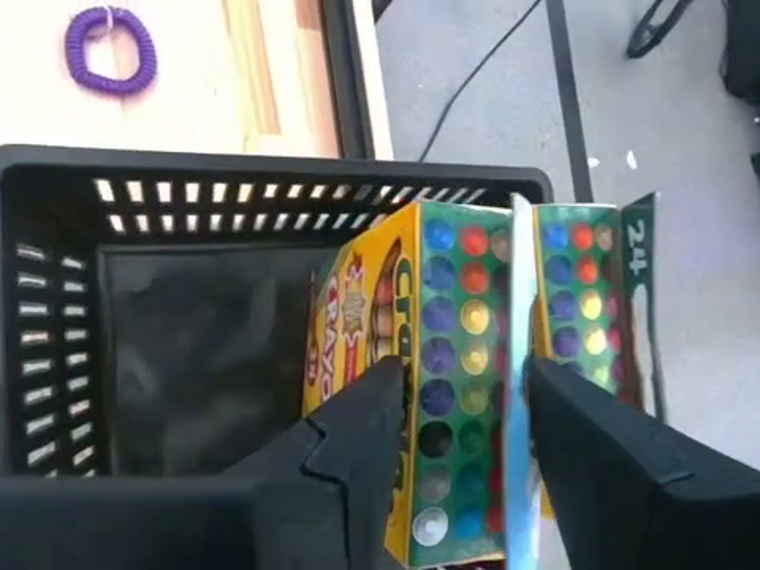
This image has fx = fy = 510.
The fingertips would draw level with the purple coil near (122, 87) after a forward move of 22.8 centimeters.
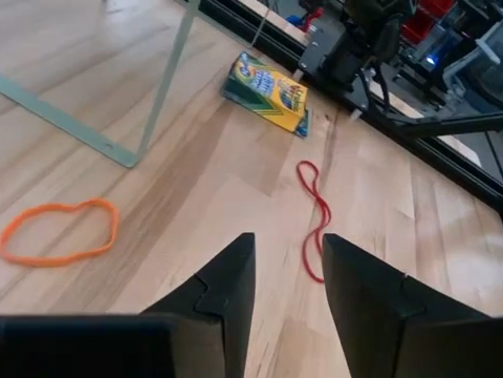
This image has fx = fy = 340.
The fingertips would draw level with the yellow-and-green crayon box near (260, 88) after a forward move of 31.8 centimeters.
